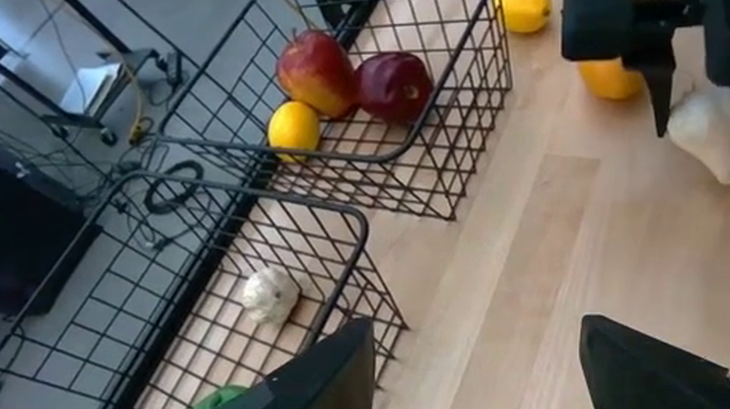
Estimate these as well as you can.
Exercise: find the lateral displacement from the fingertips to the whitish bulb at (706, 121). In centimeters, please. Use signs: + is right. Answer: +16.5
How far is the whitish bulb at (706, 121) displaced vertically from the end effector's aim, in the end effector frame, in centimeters? Use signs: + is up. Answer: +3.3
The whitish bulb at (706, 121) — how far ahead of the fingertips along the approach axis, in centimeters? Answer: 22.6
